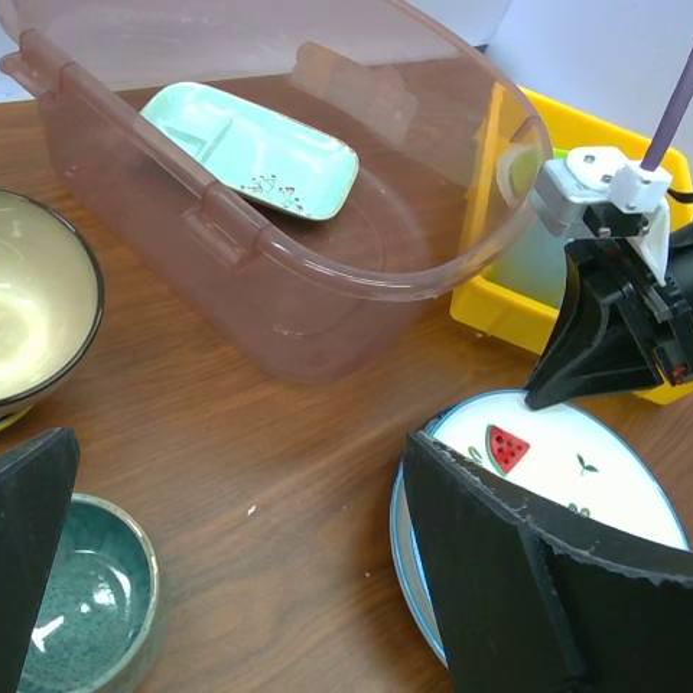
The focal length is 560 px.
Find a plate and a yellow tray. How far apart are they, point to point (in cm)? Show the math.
Plate: pixel (280, 162), depth ≈ 57.6 cm
Yellow tray: pixel (493, 309), depth ≈ 48.8 cm
Offset in the image plane ≈ 24.1 cm
Depth offset = 57.6 - 48.8 = 8.8 cm
Straight-line distance = sqrt(offset in the image plane^2 + depth offset^2) = sqrt(24.1^2 + 8.8^2) = 25.7 cm
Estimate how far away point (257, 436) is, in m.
0.415
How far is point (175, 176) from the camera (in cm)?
33.4
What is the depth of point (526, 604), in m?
0.081
